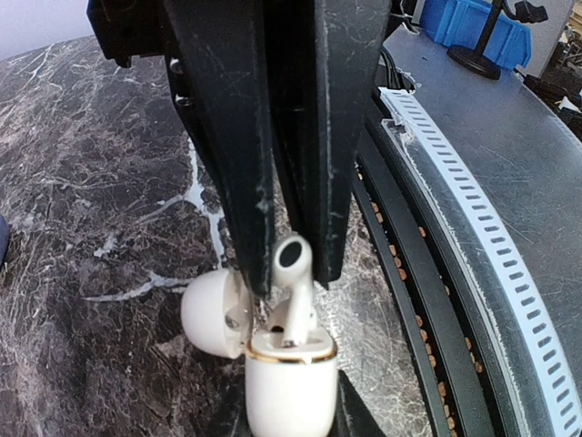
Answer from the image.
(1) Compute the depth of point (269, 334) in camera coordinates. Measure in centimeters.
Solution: Depth: 7.3 cm.
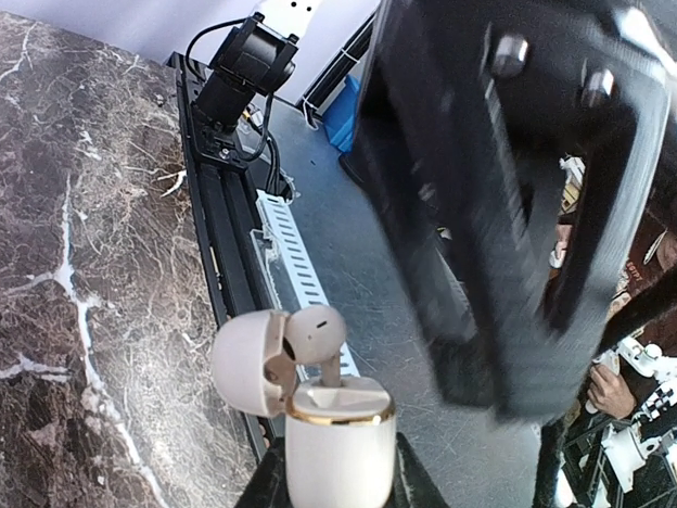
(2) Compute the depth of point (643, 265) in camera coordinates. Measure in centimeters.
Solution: Depth: 65.0 cm.
